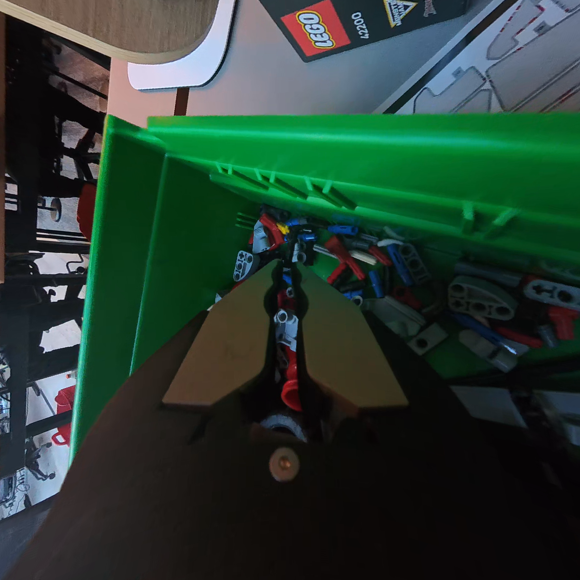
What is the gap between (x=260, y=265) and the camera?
0.175 metres

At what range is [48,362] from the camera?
68.24 inches

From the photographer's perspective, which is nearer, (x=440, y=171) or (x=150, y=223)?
(x=440, y=171)

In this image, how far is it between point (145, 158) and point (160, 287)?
0.066 m

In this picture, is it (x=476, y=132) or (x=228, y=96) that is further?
(x=228, y=96)

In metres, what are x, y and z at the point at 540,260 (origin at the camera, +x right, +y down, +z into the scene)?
(0.081, -0.010, 0.083)

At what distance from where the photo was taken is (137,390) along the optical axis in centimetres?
6.7

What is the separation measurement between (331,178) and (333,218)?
0.055 m

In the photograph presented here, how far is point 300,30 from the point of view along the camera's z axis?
0.461 feet

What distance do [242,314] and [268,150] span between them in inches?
2.16

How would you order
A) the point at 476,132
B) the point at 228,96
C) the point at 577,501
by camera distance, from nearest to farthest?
the point at 476,132 < the point at 577,501 < the point at 228,96

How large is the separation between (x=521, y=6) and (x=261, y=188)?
137 millimetres

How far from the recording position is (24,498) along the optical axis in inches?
136.76

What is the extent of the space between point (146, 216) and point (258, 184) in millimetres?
60

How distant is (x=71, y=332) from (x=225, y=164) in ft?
10.123

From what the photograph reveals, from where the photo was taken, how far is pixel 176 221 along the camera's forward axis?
0.451 feet

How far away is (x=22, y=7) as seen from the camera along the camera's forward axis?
0.332 ft

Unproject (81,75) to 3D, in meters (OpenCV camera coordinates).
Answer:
(-1.737, -1.795, 2.056)

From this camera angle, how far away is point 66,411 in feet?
5.953

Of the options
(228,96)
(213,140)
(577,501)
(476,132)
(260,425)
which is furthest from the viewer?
(228,96)

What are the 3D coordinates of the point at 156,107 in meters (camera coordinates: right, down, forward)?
(-0.141, -0.194, 0.262)

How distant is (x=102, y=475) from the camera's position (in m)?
0.052
